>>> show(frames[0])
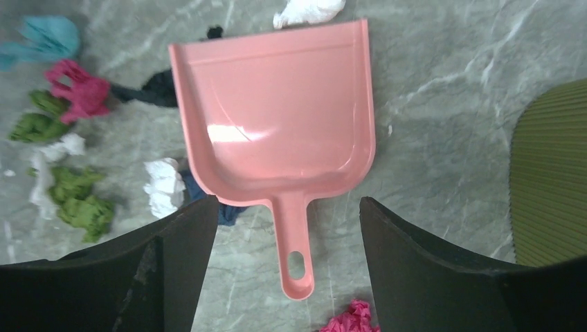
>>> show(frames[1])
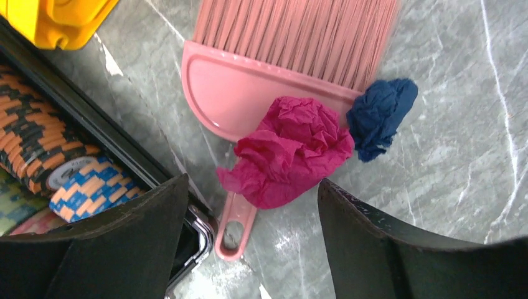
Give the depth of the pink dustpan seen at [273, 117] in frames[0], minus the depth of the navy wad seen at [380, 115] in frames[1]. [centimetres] 9 centimeters
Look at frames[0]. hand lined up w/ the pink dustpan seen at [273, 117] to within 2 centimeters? no
